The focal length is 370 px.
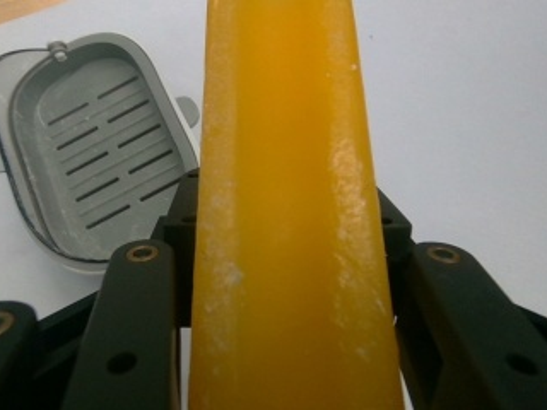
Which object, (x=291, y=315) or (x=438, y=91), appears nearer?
(x=291, y=315)

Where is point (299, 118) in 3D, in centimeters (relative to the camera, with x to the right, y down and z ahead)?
(0.6, -1.9, 8.1)

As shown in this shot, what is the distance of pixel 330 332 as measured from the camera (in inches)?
2.66

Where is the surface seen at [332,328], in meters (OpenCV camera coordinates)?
(0.010, 0.022, 0.068)

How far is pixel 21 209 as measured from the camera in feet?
0.536

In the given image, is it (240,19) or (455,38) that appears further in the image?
(455,38)

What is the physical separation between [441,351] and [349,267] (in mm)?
20

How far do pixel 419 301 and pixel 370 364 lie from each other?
1.6cm

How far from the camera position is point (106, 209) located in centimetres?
18.6

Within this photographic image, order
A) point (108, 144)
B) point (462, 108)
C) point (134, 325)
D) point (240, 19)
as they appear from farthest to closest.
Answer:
point (462, 108) > point (108, 144) > point (240, 19) > point (134, 325)

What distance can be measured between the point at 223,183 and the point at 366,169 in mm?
31

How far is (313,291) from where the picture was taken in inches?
2.74

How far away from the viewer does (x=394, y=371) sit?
2.66 inches

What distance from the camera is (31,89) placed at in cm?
19.5

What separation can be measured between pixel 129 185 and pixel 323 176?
5.48 inches

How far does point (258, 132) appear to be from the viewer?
0.080 meters

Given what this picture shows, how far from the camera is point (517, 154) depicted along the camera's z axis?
0.922 feet

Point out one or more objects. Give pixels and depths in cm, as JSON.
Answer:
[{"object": "grey slotted soap dish", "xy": [86, 154], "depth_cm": 19.3}, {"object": "orange bar", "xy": [288, 171], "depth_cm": 7.7}]
